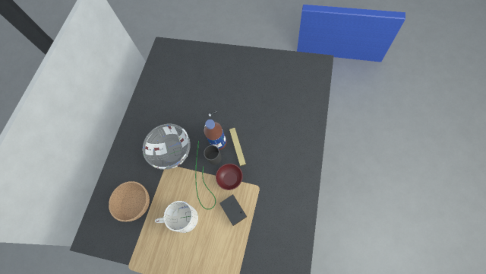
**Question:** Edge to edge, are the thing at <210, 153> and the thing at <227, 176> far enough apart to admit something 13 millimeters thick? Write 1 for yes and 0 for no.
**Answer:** 1

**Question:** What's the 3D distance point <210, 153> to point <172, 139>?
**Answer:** 164 millimeters

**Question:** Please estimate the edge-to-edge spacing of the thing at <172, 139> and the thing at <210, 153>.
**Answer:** 56 millimeters

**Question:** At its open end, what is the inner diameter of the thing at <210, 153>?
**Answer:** 51 millimeters

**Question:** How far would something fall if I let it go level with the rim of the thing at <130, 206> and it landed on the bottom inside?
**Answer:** 49 millimeters

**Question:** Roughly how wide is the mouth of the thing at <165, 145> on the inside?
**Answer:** 164 millimeters

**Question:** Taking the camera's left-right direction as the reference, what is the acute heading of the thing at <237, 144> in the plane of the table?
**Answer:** 74°

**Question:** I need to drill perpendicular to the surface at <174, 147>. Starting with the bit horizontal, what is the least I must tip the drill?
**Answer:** 90°

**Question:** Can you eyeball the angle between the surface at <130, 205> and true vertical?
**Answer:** 90°

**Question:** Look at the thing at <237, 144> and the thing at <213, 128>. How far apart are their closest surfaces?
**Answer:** 23 millimeters

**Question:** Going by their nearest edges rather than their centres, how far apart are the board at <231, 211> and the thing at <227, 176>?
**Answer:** 15 millimeters

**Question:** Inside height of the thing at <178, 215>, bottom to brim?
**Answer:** 72 millimeters

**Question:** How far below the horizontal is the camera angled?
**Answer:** 66°

